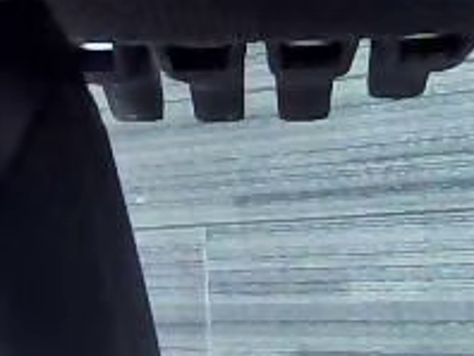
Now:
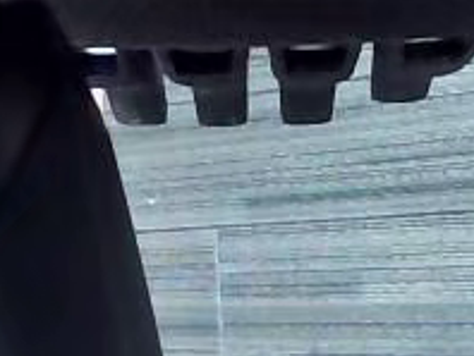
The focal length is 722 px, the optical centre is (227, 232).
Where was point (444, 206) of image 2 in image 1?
[431, 205]
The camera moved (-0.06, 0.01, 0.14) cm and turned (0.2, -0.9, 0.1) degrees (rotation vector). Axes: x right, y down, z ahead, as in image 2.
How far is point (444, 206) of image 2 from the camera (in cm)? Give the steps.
Match in image 1: (431, 205)
Lens distortion: small
Corrected for the turn = (431, 205) rotated by (-0.2, 0.9, -0.1) degrees = (443, 207)
Disparity in x = 443 - 444 = -1 px, too small to triangulate
Estimated depth: about 59.2 cm
